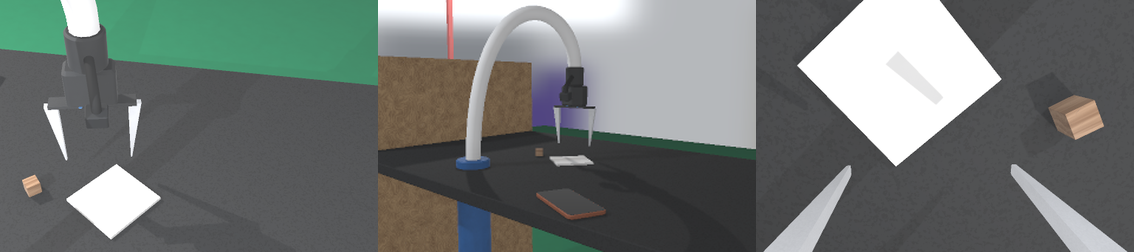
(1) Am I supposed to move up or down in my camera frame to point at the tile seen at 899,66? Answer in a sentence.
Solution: That's a move up.
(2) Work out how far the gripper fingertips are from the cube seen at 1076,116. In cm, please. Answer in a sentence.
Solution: It's 10.7 cm.
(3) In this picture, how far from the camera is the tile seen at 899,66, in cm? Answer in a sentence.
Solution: It's about 16.6 cm away.
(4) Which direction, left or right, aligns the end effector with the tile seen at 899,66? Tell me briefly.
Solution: Looks like left.
